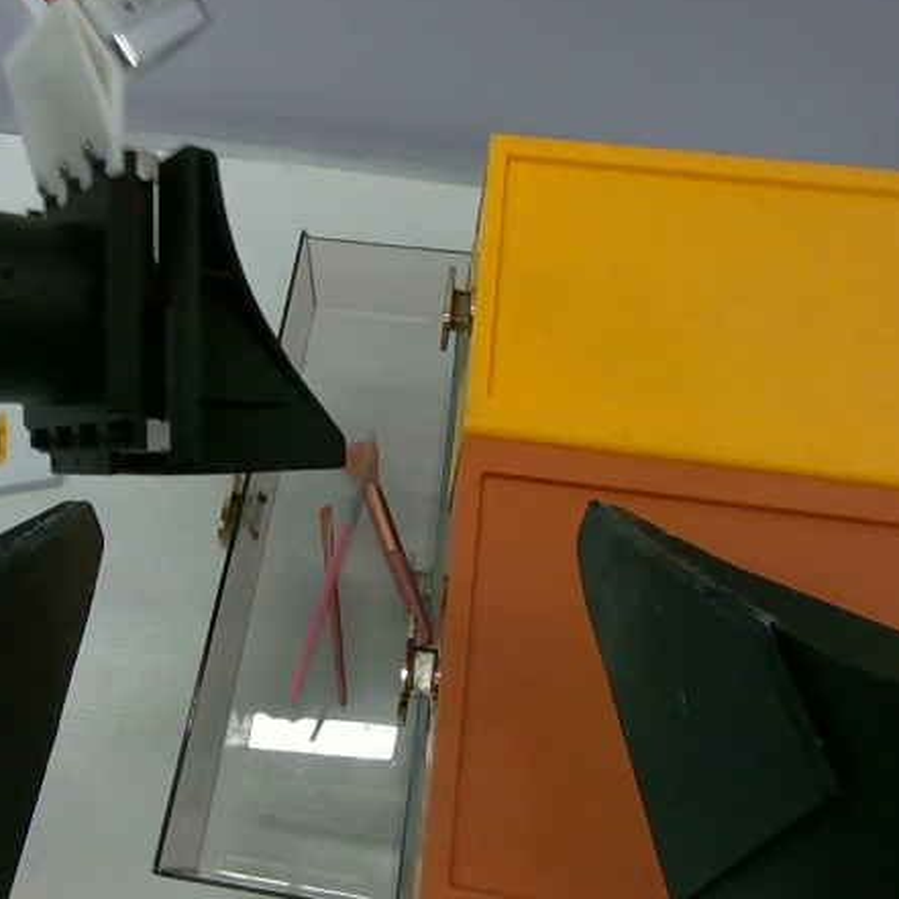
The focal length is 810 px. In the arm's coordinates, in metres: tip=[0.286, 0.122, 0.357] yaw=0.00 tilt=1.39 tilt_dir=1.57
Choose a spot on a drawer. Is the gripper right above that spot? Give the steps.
Drawer: pixel (710, 308)
Where the gripper would land: (355, 761)
Gap right in the picture: about 0.150 m
Gap up in the picture: about 0.143 m
Picture right, in the arm's axes = (cos(yaw), sin(yaw)) = (cos(0.00), sin(0.00)) = (1.000, 0.000)
Picture up, in the arm's axes = (-sin(yaw), cos(yaw)) = (0.000, 1.000)
Move = gap right * picture right + gap up * picture up = 0.150 * (1.000, 0.000) + 0.143 * (0.000, 1.000) = (0.150, 0.143) m
Goal = tip + move = (0.286, 0.122) + (0.150, 0.143) = (0.436, 0.265) m
Distance to move = sqrt(0.150^2 + 0.143^2) = 0.207 m
Lined up (within 0.02 m)? 0.207 >= 0.02, so no
